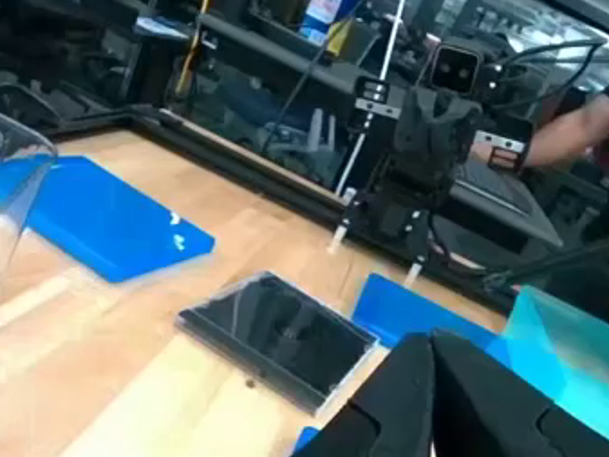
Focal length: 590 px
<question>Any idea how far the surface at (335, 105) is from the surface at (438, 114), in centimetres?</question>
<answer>52.5 centimetres.</answer>
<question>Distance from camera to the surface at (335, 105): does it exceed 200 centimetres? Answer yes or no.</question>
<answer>No.</answer>
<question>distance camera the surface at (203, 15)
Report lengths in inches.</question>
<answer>44.2 inches.</answer>
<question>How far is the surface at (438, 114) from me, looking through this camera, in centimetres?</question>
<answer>58.5 centimetres.</answer>
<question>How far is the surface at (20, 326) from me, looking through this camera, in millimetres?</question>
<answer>369 millimetres.</answer>
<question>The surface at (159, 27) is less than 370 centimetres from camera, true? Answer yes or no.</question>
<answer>Yes.</answer>
